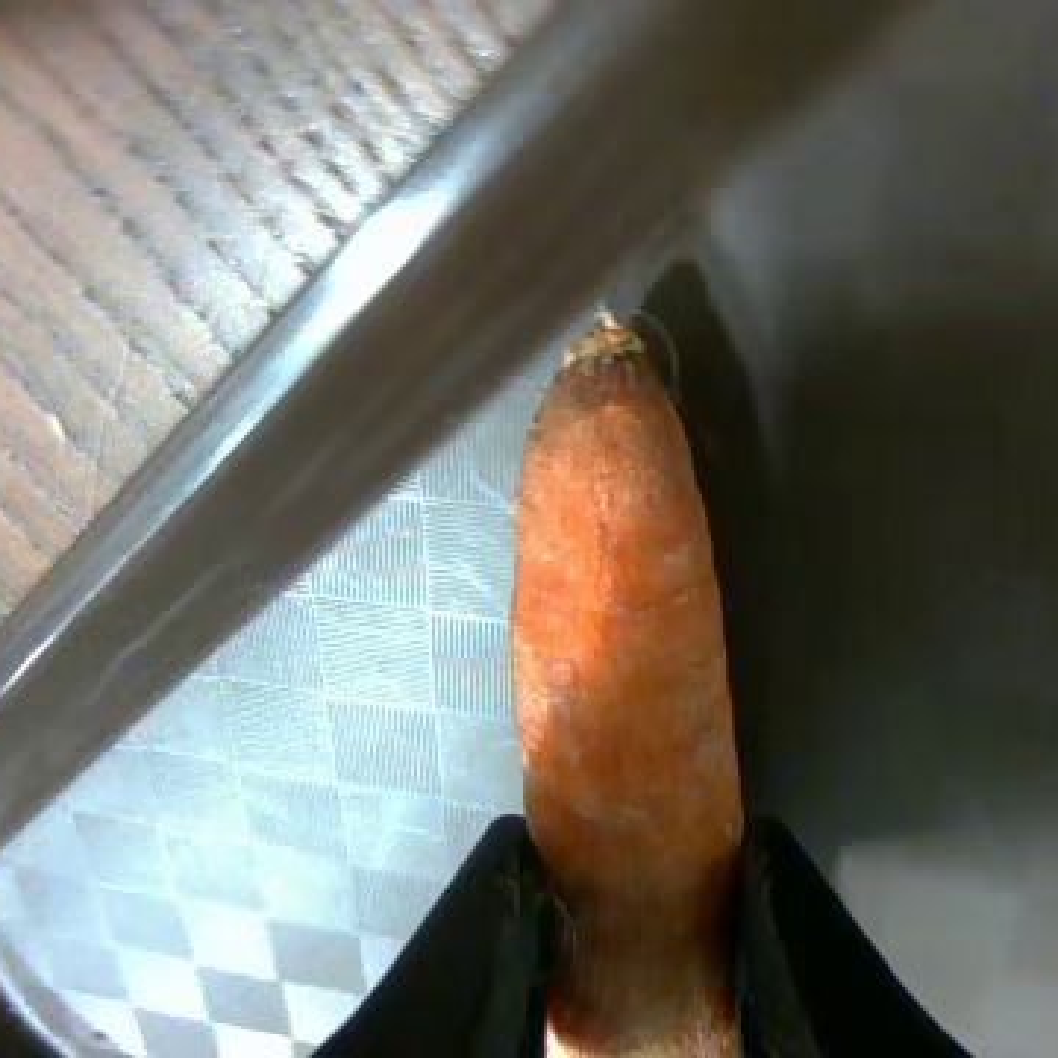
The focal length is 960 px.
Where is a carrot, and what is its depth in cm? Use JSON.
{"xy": [621, 659], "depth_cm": 7.7}
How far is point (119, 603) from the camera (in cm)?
10.0
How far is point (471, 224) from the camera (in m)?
0.075
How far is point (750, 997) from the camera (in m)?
0.080
